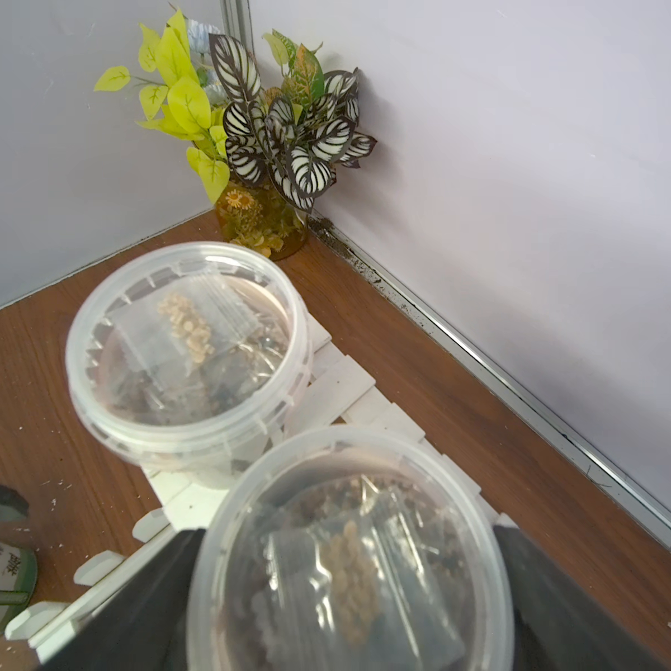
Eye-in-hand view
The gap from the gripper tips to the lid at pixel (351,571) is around 17 millimeters.
